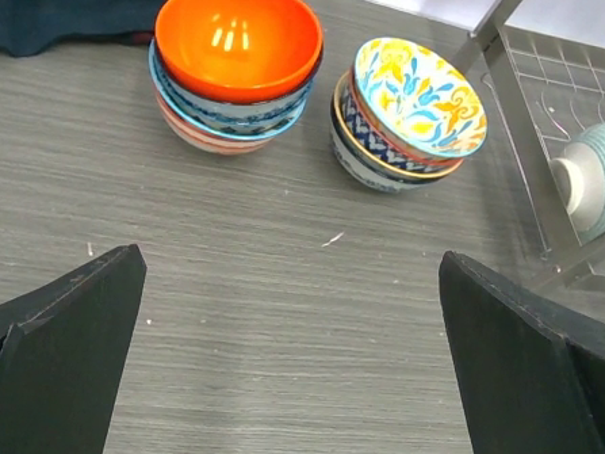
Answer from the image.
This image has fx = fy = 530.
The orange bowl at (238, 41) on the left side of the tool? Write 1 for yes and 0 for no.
1
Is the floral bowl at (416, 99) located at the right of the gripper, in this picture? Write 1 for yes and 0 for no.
1
